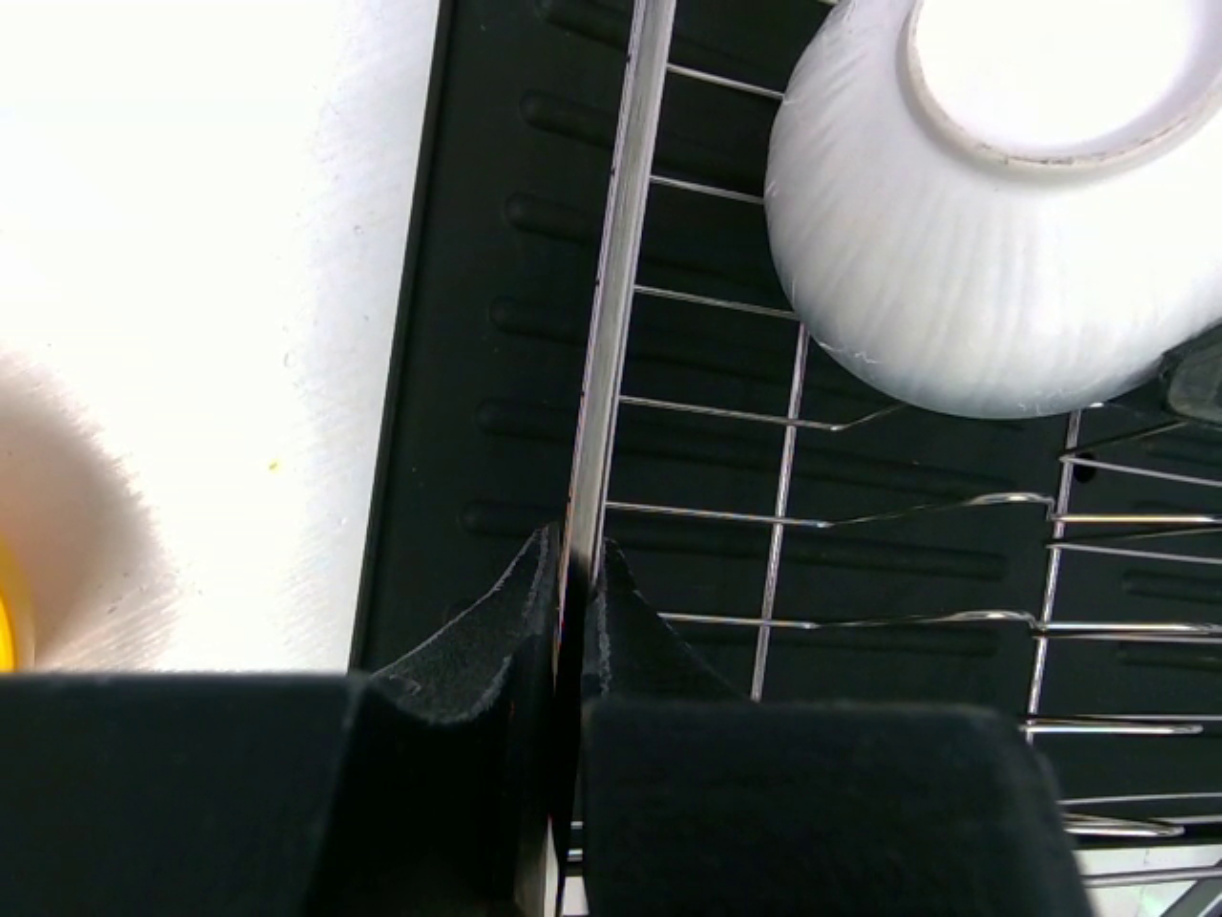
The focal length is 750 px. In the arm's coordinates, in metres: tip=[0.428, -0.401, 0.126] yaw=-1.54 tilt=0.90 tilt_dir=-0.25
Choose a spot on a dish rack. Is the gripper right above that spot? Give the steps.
Dish rack: pixel (1121, 514)
Going straight down, the gripper lands at: (515, 519)
Offset right in the picture ≈ 0.205 m
Offset up in the picture ≈ -0.001 m
Picture right, in the arm's axes = (cos(yaw), sin(yaw)) = (cos(-1.54), sin(-1.54)) = (0.031, -1.000)
Picture up, in the arm's axes = (-sin(yaw), cos(yaw)) = (1.000, 0.031)
Move = offset right × picture right + offset up × picture up = 0.205 × (0.031, -1.000) + (-0.001) × (1.000, 0.031) = (0.005, -0.205) m
Goal = tip + move = (0.428, -0.401) + (0.005, -0.205) = (0.433, -0.606) m
Distance to move = √(0.005² + (-0.205)²) = 0.205 m
Lined up (within 0.02 m)? 0.205 ≥ 0.02, so no
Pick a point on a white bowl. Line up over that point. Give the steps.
White bowl: pixel (995, 191)
Going straight down, the gripper lands at: (515, 519)
Offset right in the picture ≈ 0.064 m
Offset up in the picture ≈ 0.066 m
Picture right, in the arm's axes = (cos(yaw), sin(yaw)) = (cos(-1.54), sin(-1.54)) = (0.031, -1.000)
Picture up, in the arm's axes = (-sin(yaw), cos(yaw)) = (1.000, 0.031)
Move = offset right × picture right + offset up × picture up = 0.064 × (0.031, -1.000) + 0.066 × (1.000, 0.031) = (0.068, -0.062) m
Goal = tip + move = (0.428, -0.401) + (0.068, -0.062) = (0.496, -0.463) m
Distance to move = √(0.068² + (-0.062)²) = 0.092 m
Lined up already (within 0.02 m)? 0.092 ≥ 0.02, so no
